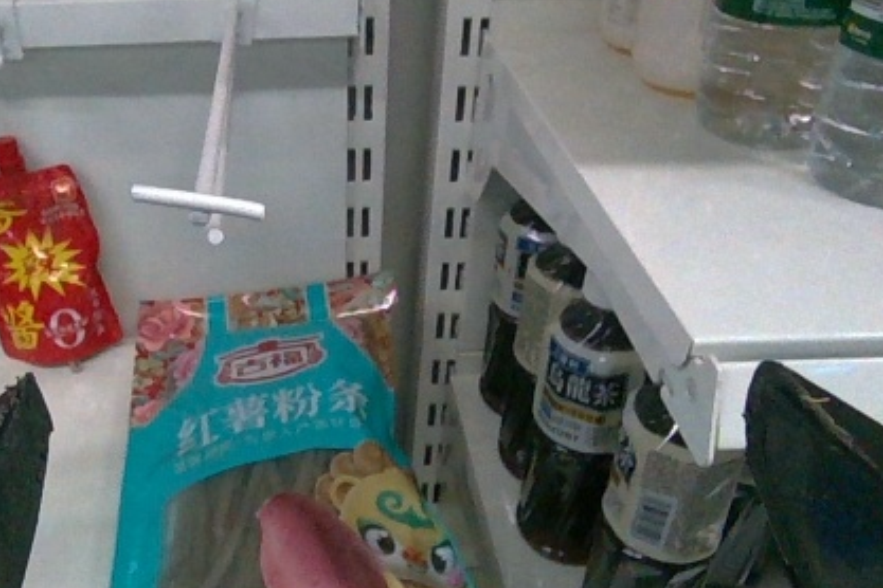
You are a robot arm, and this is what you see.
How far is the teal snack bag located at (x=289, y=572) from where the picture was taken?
around 428 millimetres
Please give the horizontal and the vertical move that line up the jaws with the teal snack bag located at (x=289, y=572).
left: 21 millimetres, then down: 297 millimetres
